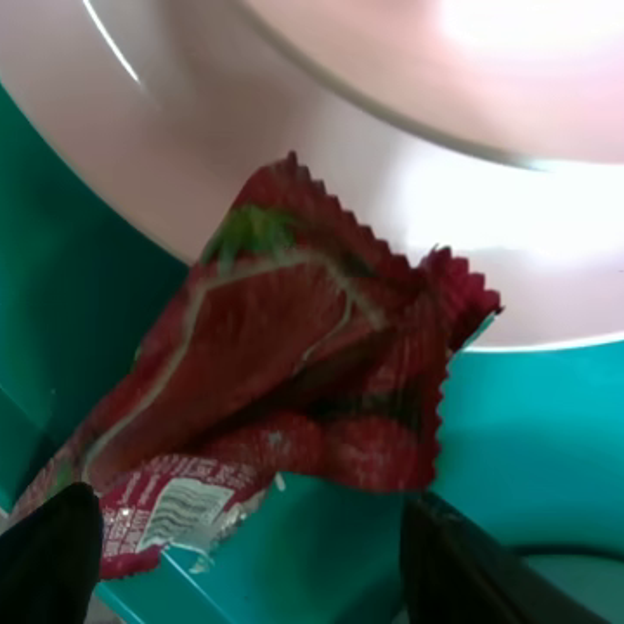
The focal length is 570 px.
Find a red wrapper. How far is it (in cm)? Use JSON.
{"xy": [304, 338], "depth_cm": 8.6}
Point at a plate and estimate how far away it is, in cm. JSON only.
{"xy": [623, 252], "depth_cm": 10.3}
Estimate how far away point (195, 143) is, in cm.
10.3
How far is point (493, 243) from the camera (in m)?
0.10
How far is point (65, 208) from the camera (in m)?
0.12
